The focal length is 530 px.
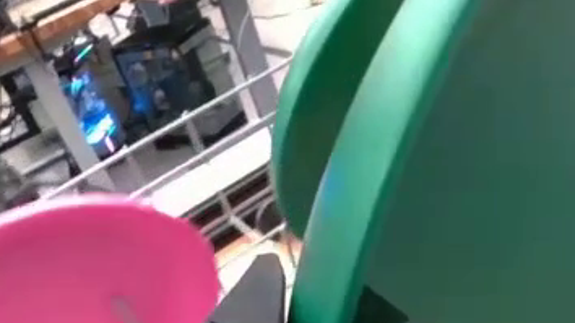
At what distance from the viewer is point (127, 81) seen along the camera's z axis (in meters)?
2.493

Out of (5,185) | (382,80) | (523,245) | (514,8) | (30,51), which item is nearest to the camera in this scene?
(382,80)

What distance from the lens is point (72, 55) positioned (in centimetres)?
237.3

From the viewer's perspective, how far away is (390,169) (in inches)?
2.82

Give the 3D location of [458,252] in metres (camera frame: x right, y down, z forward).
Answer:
(0.043, 0.023, 0.138)

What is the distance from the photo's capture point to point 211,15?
235.0 cm

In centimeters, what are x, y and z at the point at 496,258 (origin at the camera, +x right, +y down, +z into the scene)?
(5.6, 2.7, 14.7)

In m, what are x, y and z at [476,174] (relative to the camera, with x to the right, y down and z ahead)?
(0.045, 0.003, 0.131)

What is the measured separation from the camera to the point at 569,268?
6.42 inches

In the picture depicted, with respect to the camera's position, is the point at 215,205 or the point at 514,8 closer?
the point at 514,8

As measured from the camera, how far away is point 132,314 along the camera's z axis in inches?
11.85

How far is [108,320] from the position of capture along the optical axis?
296 millimetres

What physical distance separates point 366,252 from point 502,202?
8.0 centimetres

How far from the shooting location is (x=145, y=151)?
102.01 inches

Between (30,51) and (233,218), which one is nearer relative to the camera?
(233,218)

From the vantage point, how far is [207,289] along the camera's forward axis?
30.0 centimetres

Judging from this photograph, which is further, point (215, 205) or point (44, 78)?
point (44, 78)

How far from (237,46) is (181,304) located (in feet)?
6.269

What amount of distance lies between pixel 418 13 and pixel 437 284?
0.272ft

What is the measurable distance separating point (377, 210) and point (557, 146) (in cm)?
9.0

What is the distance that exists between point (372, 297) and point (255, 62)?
2.145m

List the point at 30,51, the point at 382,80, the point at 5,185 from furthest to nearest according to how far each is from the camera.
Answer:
the point at 30,51
the point at 5,185
the point at 382,80
